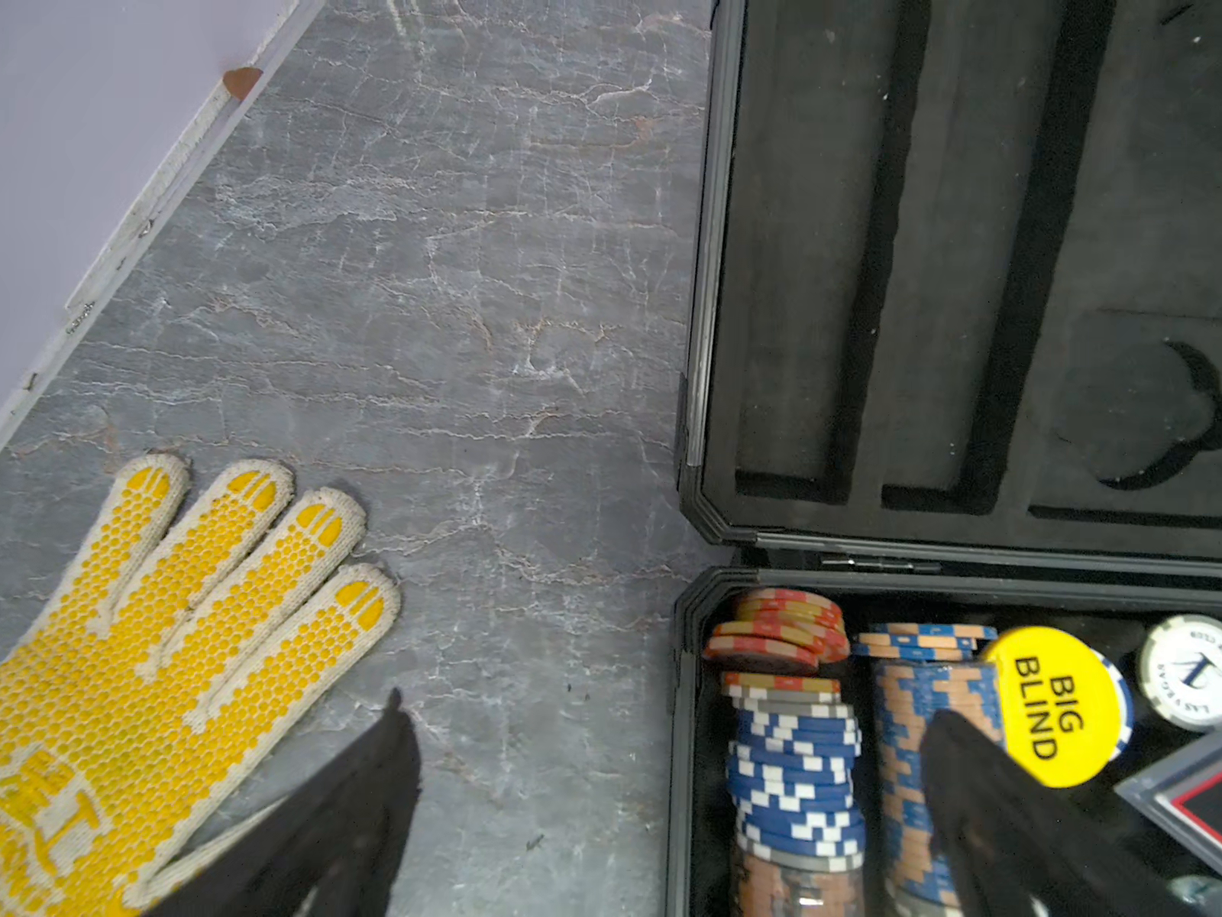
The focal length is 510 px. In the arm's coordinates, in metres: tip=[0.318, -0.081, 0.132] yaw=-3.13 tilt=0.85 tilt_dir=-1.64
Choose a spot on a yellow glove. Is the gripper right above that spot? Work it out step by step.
Yellow glove: at (119, 674)
Going straight down, the gripper lands at: (629, 703)
Error right in the image ~ -0.193 m
Error up in the image ~ 0.010 m
Image right, in the arm's axes = (cos(yaw), sin(yaw)) = (cos(-3.13), sin(-3.13)) = (-1.000, -0.012)
Image up, in the arm's axes = (-sin(yaw), cos(yaw)) = (0.012, -1.000)
Move = error right * image right + error up * image up = -0.193 * (-1.000, -0.012) + 0.010 * (0.012, -1.000) = (0.193, -0.008) m
New position = tip + move = (0.318, -0.081) + (0.193, -0.008) = (0.511, -0.089) m
Length of the move = sqrt(0.193**2 + (-0.008)**2) = 0.193 m
Lined up (within 0.02 m)? 0.193 >= 0.02, so no
